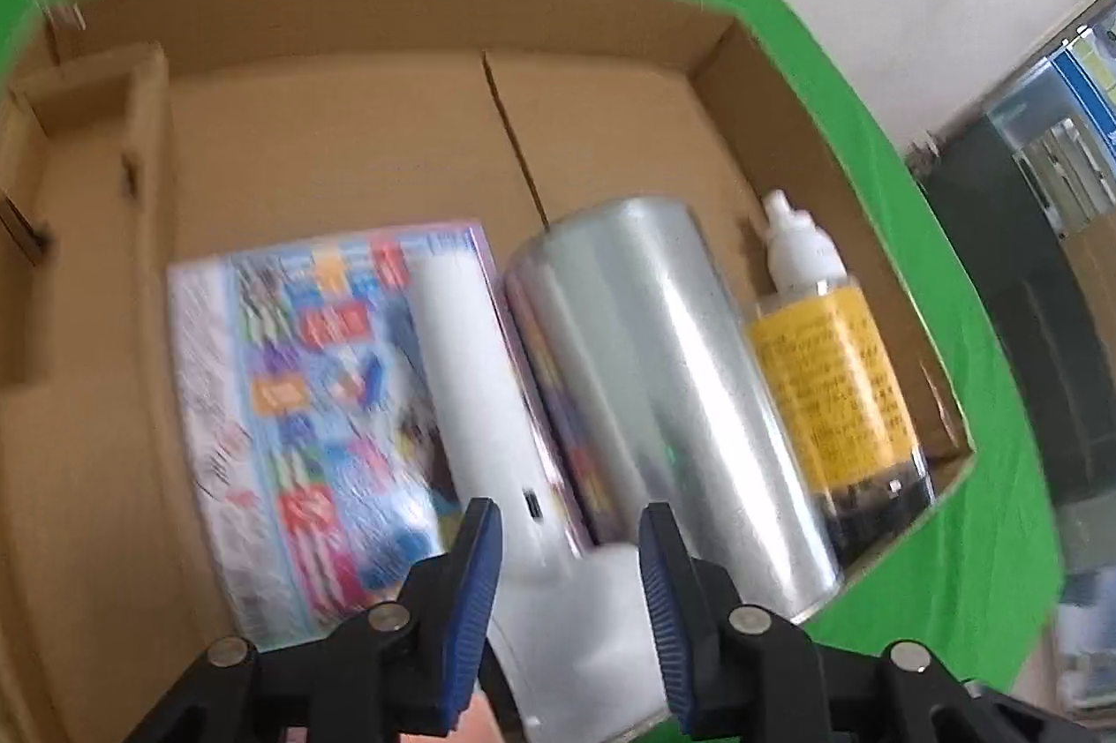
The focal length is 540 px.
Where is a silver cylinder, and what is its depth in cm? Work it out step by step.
Pixel: (659, 404)
Opposite edges: (569, 462), (766, 385)
Span in pixels = sqrt((766 - 569)**2 + (462 - 385)**2) = 212 px
True span ~ 7.4 cm
Distance = focal length * true span / span in pixels = 540 * 7.4 / 212 = 18.8 cm
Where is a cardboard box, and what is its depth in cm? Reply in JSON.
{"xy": [203, 114], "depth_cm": 21.4}
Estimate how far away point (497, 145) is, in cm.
27.8
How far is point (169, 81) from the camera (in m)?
0.21
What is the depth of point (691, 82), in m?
0.38
